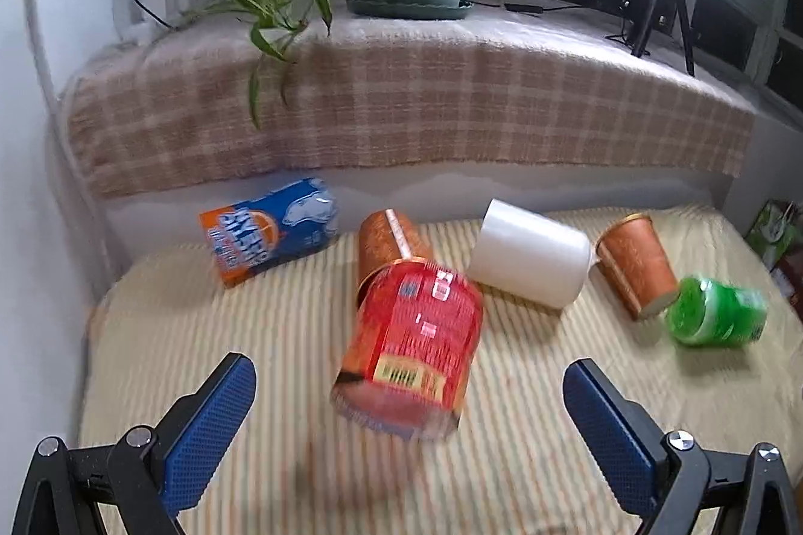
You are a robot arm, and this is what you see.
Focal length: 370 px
Any idea how wide the red cup at 410,350 is in inches?
To fit around the red cup at 410,350, the fingers should spread 2.8 inches.
The red cup at 410,350 — real length in inches?
The estimate for the length of the red cup at 410,350 is 4.5 inches.
Say the depth of the white cup at 531,253. (in inches)
Looking through the camera, the white cup at 531,253 is about 11.2 inches away.
Which has more distance from the camera: the blue-and-orange cup at 271,232 or the red cup at 410,350?
Between the red cup at 410,350 and the blue-and-orange cup at 271,232, the object deeper in the scene is the blue-and-orange cup.
